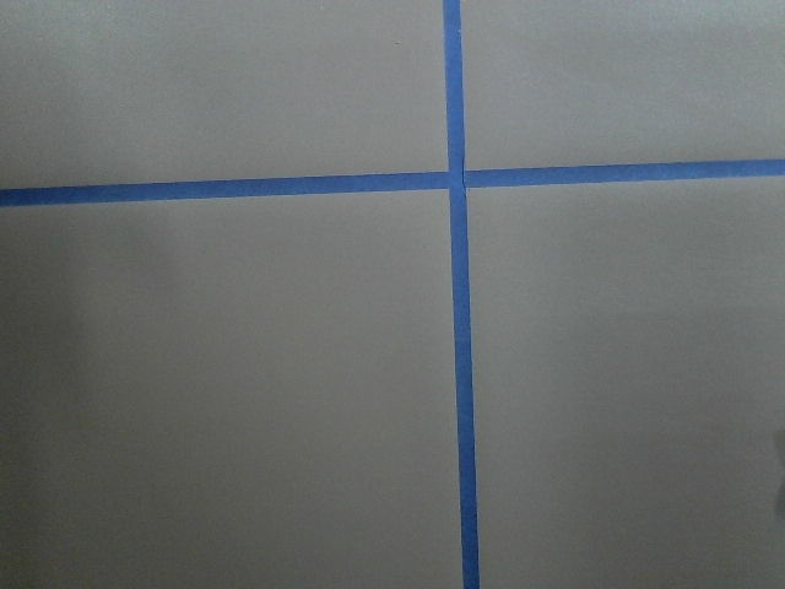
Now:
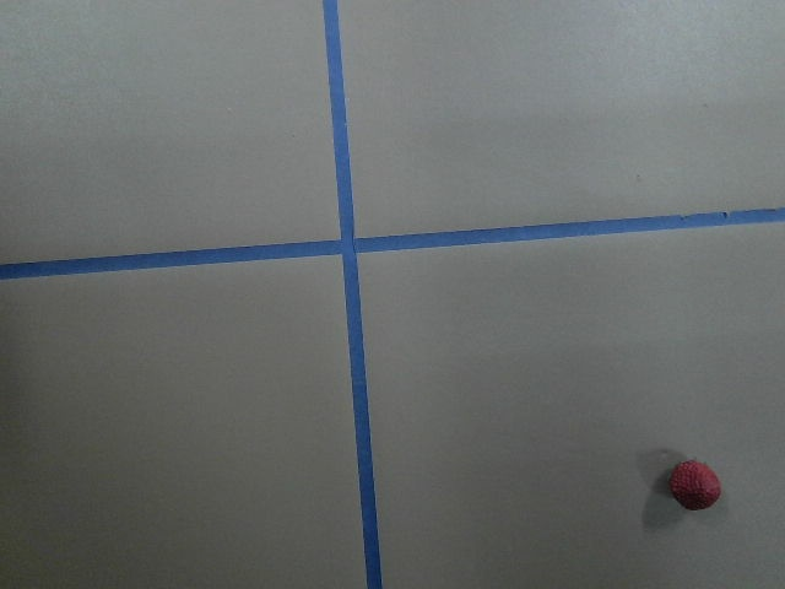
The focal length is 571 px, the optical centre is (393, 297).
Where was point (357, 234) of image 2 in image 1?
[468, 166]
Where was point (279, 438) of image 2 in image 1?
[369, 398]
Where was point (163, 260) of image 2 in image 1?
[241, 189]
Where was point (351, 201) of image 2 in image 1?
[462, 126]
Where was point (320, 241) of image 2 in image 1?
[424, 172]
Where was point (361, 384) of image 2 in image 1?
[464, 341]
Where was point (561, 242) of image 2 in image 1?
[708, 183]
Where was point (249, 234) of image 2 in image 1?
[341, 162]
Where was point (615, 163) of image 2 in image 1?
[779, 90]
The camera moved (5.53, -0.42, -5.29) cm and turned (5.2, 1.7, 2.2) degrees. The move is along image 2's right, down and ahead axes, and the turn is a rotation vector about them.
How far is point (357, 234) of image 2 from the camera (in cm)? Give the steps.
In image 1: (468, 166)
Lens distortion: small
With the camera's turn undone = (468, 166) rotated by (-5.2, -1.7, -2.2) degrees = (446, 218)
Disparity in x = 446 − 357 = 89 px
Pixels from centre = 446 − 393 = 53 px
Depth = (focal length × move right − pixels from centre × move ahead) ÷ disparity = (571 × 5.53 − 53 × (-5.29)) ÷ 89 = (3157.63 − (-280.37)) ÷ 89 = 3438 ÷ 89 = 38.6 cm
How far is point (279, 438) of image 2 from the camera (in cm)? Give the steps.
In image 1: (369, 398)
Lens distortion: small
With the camera's turn undone = (369, 398) rotated by (-5.2, -1.7, -2.2) degrees = (356, 454)
Disparity in x = 356 − 279 = 77 px
Pixels from centre = 356 − 393 = -37 px
Depth = (focal length × move right − pixels from centre × move ahead) ÷ disparity = (571 × 5.53 − (-37) × (-5.29)) ÷ 77 = (3157.63 − 195.73) ÷ 77 = 2961.9 ÷ 77 = 38.5 cm
